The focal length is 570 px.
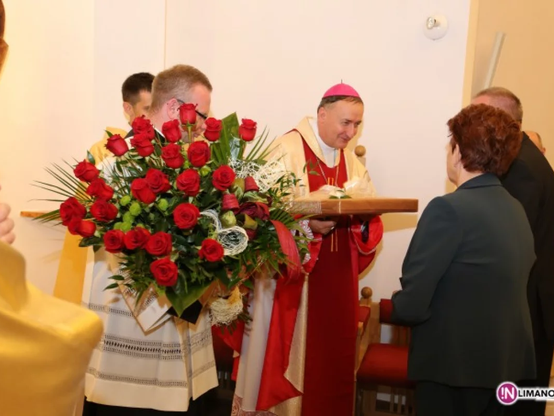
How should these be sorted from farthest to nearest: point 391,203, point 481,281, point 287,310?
point 287,310
point 391,203
point 481,281

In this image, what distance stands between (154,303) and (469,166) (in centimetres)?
149

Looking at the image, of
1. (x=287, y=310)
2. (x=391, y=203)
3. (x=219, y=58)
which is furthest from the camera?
(x=219, y=58)

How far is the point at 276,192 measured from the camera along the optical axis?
7.75ft

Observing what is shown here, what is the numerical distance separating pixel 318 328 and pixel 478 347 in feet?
5.45

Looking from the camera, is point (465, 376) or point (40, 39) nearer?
point (465, 376)

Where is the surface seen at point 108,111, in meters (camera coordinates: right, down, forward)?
(-1.47, -0.85, 4.97)

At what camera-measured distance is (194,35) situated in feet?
17.2

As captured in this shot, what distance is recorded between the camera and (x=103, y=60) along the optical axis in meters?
4.95

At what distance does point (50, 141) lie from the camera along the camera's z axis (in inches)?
180

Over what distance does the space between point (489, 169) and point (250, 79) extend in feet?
9.90

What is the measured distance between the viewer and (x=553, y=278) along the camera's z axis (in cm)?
312

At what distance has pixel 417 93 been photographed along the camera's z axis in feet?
15.1

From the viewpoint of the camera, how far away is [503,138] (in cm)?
241

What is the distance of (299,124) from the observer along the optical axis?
13.6 ft

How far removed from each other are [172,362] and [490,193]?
5.14 feet

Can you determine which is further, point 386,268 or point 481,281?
point 386,268

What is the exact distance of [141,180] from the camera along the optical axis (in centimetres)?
204

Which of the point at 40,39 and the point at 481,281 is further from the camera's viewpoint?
the point at 40,39

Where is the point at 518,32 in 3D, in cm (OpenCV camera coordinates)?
(272, -198, 635)

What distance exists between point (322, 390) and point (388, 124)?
7.21 feet

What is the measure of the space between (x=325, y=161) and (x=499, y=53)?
2.58m

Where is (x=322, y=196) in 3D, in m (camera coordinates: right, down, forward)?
(0.27, -0.07, 3.32)
